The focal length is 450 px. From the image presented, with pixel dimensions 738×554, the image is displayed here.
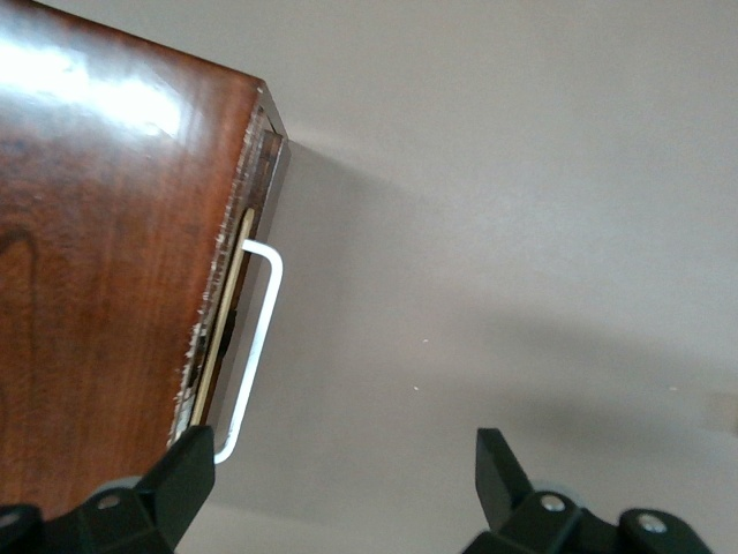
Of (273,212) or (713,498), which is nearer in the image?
(273,212)

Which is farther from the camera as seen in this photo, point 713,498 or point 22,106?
point 713,498

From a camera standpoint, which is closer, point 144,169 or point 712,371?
point 144,169

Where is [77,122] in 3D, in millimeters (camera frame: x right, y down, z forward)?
(-154, -83, 231)

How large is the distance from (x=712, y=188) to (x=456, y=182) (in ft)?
0.994

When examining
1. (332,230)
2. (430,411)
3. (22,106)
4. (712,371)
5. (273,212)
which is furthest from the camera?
(712,371)

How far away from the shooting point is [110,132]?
0.234 metres

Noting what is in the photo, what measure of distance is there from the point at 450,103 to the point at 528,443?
15.63 inches

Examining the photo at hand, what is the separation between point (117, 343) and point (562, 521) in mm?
241

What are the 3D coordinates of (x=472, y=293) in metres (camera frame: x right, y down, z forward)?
(0.110, 0.013, 0.494)

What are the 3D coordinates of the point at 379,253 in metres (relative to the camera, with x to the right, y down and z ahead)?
(0.008, -0.030, 0.475)

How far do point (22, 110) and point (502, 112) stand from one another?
40.7 centimetres

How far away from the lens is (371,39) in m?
0.442

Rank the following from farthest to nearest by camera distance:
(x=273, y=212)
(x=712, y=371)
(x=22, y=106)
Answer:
(x=712, y=371) > (x=273, y=212) > (x=22, y=106)

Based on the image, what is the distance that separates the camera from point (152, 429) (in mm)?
261

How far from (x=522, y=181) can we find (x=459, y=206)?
7.5 centimetres

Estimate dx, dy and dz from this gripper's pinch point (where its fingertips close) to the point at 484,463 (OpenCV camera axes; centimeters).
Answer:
(4.5, -0.6, -2.6)

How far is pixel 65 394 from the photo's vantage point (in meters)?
0.252

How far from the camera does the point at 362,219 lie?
0.468m

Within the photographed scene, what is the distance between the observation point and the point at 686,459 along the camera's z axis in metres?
0.558

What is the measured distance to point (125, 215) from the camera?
0.241 meters

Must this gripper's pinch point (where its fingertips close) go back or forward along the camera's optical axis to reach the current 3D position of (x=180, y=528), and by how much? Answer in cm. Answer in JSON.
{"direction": "back", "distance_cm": 3.9}

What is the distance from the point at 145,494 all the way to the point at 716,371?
648 mm

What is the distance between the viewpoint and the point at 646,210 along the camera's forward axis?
50.3 cm

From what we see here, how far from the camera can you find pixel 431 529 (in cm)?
53.1

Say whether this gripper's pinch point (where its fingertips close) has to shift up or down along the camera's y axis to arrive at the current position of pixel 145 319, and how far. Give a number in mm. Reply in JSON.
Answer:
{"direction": "up", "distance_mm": 41}

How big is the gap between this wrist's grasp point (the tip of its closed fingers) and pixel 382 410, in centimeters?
34.8
